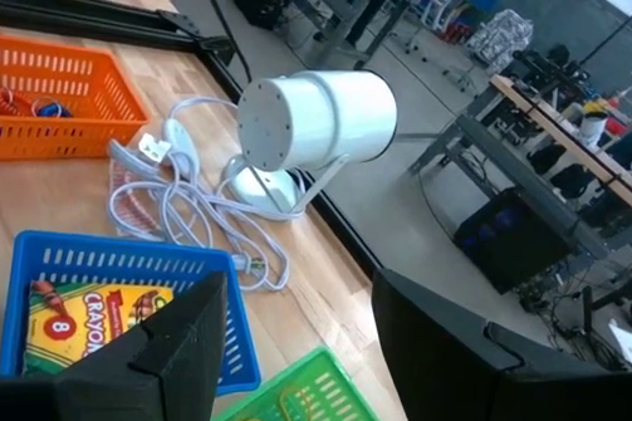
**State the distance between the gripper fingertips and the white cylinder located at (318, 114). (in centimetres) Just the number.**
30.6

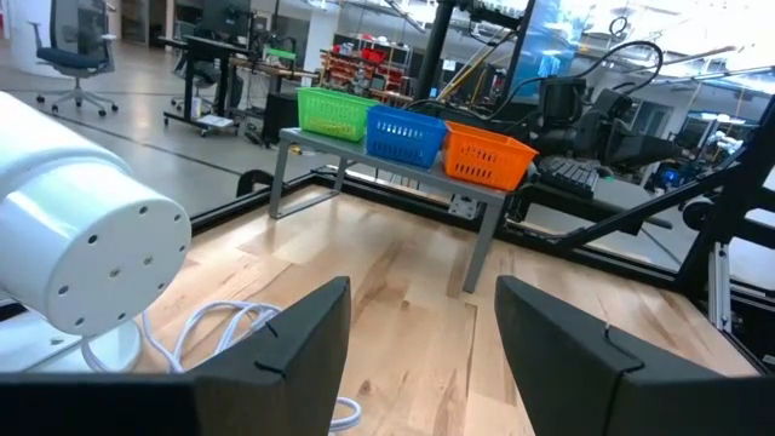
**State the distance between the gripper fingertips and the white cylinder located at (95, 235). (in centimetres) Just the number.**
18.6

